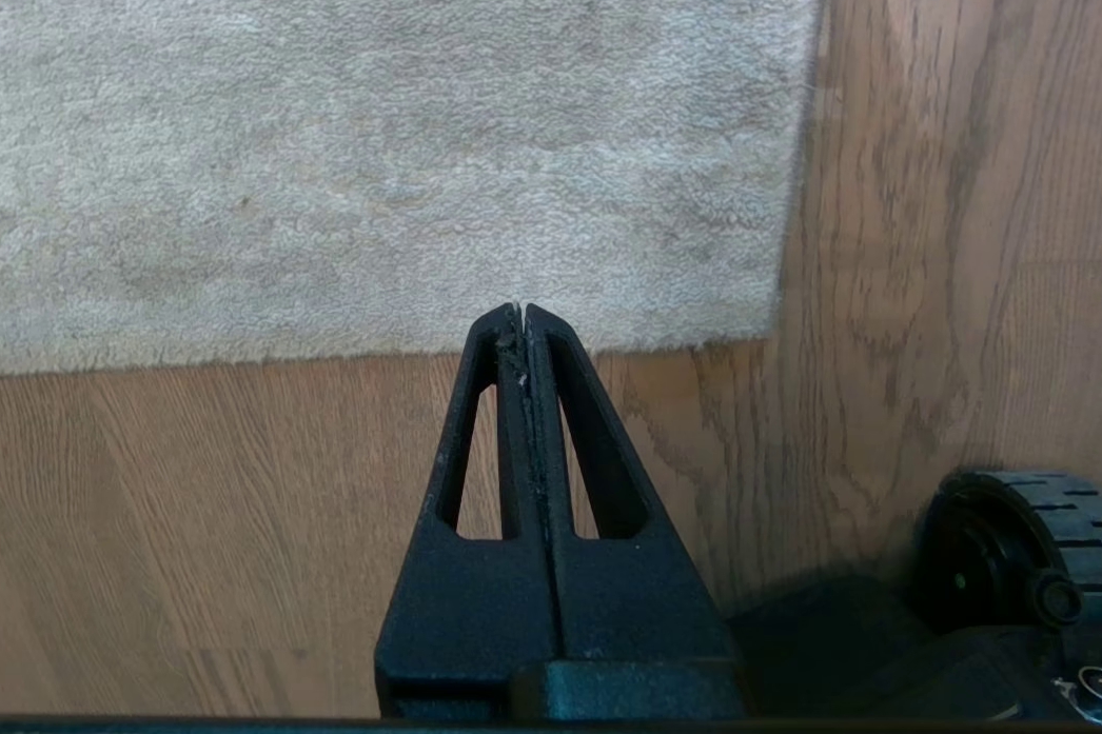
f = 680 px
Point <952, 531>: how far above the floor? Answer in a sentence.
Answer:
Point <952, 531> is 4.1 cm above the floor.
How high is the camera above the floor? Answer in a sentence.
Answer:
The lens's height over the floor is 44.2 cm.
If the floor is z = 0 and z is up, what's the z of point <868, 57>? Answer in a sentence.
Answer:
Measured up from the floor, point <868, 57> is at 0.0 cm.
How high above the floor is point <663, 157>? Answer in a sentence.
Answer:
Measured up from the floor, point <663, 157> is at 1.5 cm.
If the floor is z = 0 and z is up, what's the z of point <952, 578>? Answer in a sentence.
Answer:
Measured up from the floor, point <952, 578> is at 5.2 cm.
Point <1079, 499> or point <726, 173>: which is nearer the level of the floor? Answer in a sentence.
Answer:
The one that's lower is point <726, 173>.
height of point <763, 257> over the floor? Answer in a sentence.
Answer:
Relative to the floor, the height of point <763, 257> is 1.6 cm.
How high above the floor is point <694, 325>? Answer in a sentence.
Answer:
Point <694, 325> is 2.3 cm above the floor.
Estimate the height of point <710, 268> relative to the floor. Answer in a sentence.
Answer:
Relative to the floor, the height of point <710, 268> is 1.9 cm.
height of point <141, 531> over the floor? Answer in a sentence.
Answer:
Relative to the floor, the height of point <141, 531> is 0.0 cm.
